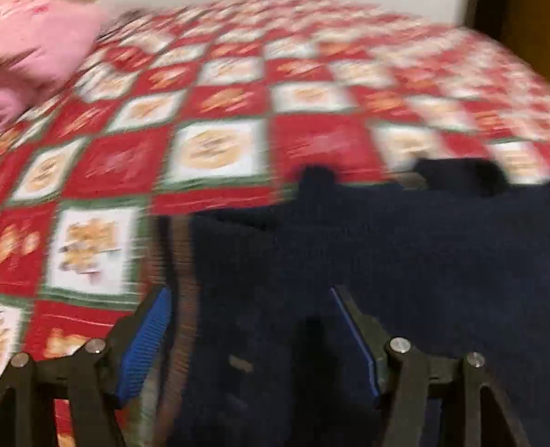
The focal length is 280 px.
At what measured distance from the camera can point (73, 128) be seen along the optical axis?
0.260m

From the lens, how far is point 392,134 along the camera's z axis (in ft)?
0.821

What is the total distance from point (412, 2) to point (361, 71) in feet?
5.673

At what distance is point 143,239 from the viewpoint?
0.180 metres

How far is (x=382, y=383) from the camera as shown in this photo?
65mm

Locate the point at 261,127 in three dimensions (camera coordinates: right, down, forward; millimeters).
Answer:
(-11, -87, 244)

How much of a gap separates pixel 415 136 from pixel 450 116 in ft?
0.360

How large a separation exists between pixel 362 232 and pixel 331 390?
8.9 centimetres

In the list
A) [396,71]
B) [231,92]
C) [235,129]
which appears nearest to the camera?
[235,129]

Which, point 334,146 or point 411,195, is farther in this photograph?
point 334,146

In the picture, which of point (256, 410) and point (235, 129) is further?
point (235, 129)

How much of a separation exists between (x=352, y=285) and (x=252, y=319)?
5.6 cm

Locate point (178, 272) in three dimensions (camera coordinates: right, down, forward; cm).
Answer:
(-5.4, 2.8, 15.1)

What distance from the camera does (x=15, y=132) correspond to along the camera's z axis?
0.271 metres

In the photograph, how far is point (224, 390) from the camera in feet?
0.382

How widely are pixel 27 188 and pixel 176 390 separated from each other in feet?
0.830

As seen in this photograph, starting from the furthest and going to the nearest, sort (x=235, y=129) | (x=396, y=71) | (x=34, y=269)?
(x=396, y=71) → (x=235, y=129) → (x=34, y=269)

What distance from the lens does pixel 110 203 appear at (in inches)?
7.75

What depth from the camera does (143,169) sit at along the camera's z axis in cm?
21.8

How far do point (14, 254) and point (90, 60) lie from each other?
474 millimetres

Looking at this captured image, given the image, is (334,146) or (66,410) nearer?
(66,410)

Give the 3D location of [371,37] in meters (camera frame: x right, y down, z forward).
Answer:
(0.210, -0.380, 0.467)

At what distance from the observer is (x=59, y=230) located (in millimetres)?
180
